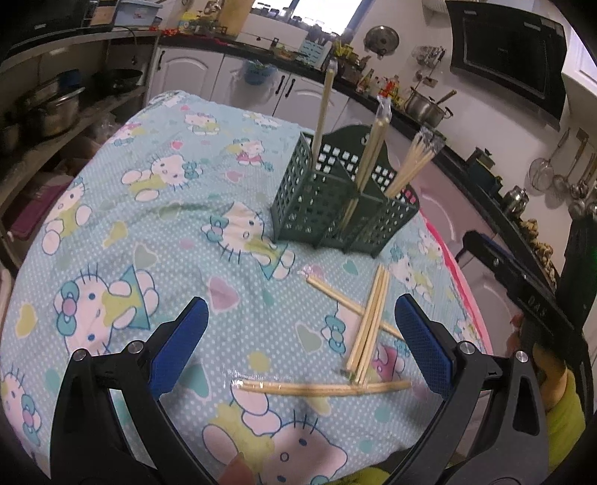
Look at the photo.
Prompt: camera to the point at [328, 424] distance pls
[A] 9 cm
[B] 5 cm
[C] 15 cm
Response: C

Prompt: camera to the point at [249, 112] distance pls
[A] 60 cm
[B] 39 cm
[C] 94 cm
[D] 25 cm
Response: A

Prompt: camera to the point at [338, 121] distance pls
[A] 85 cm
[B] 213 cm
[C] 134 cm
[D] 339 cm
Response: C

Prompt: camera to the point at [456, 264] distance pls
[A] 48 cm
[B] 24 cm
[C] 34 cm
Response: A

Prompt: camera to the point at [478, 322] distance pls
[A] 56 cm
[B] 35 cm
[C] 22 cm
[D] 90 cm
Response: B

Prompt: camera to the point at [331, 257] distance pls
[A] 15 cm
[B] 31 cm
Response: B

